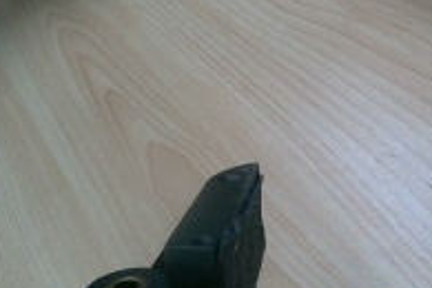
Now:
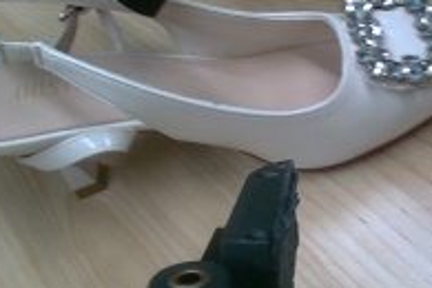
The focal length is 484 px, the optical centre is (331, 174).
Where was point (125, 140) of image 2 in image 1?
moved
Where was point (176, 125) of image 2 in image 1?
moved
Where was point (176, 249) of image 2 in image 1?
hidden
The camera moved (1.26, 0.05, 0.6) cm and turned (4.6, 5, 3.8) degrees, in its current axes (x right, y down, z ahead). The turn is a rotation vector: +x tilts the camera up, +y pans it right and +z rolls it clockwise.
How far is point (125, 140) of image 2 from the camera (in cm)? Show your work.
Same point in image 1: it moved, so can't triangulate
Depth: about 19.7 cm
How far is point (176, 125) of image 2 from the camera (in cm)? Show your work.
Same point in image 1: it moved, so can't triangulate
Depth: about 19.0 cm
